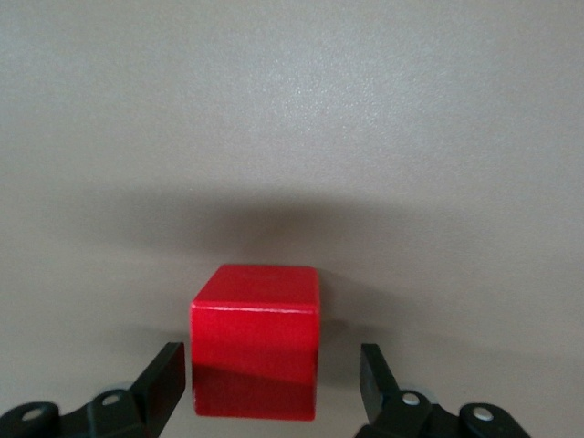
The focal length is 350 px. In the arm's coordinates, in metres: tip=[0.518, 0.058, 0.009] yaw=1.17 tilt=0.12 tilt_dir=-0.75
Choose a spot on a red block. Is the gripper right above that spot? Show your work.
Red block: pixel (256, 339)
Where the gripper would land: (272, 356)
Offset right in the picture ≈ -0.002 m
Offset up in the picture ≈ 0.025 m
Picture right, in the arm's axes = (cos(yaw), sin(yaw)) = (cos(1.17), sin(1.17)) = (0.390, 0.921)
Picture up, in the arm's axes = (-sin(yaw), cos(yaw)) = (-0.921, 0.390)
Move = offset right * picture right + offset up * picture up = -0.002 * (0.390, 0.921) + 0.025 * (-0.921, 0.390) = (-0.024, 0.008) m
Target = tip + move = (0.518, 0.058) + (-0.024, 0.008) = (0.494, 0.066) m
Length of the move = sqrt((-0.024)^2 + 0.008^2) = 0.025 m
Lined up (within 0.02 m)? 0.025 >= 0.02, so no
